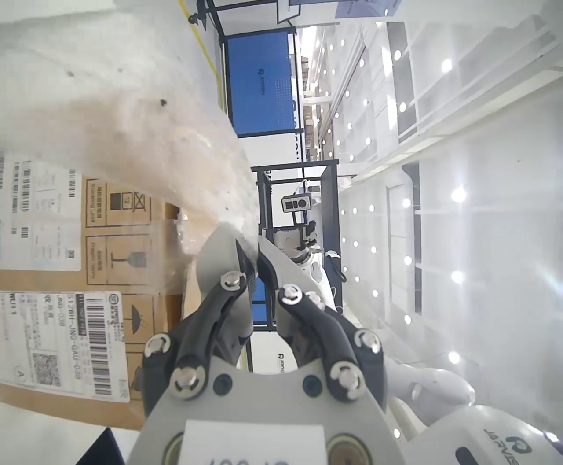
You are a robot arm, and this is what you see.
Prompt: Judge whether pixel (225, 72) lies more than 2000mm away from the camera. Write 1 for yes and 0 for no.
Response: 1

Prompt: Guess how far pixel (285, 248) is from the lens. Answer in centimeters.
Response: 42.7cm.

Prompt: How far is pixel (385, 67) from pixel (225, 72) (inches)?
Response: 122.5in.

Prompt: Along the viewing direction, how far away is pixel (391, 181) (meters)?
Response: 4.820m.

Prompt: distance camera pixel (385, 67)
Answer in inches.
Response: 150.2in.

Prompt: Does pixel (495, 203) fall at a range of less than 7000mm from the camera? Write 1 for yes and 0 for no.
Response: 1

